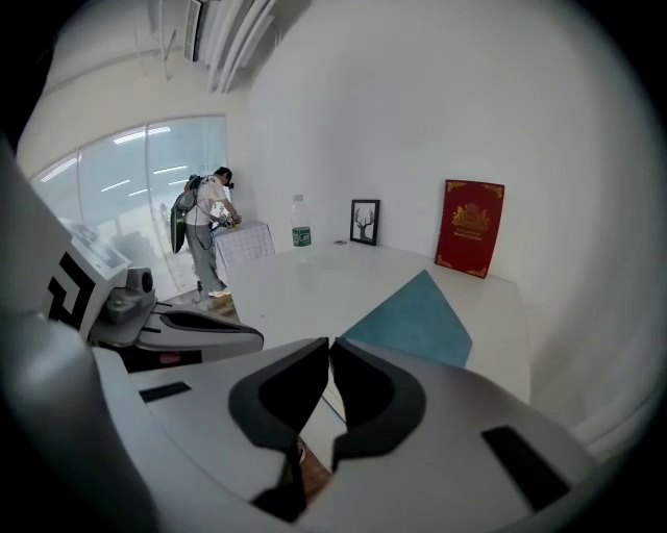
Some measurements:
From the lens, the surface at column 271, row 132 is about 114 centimetres away.
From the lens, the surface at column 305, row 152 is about 87 centimetres away.
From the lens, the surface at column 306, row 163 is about 89 centimetres away.
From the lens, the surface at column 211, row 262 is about 145 centimetres away.
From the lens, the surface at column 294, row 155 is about 97 centimetres away.
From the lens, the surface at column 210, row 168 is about 169 centimetres away.
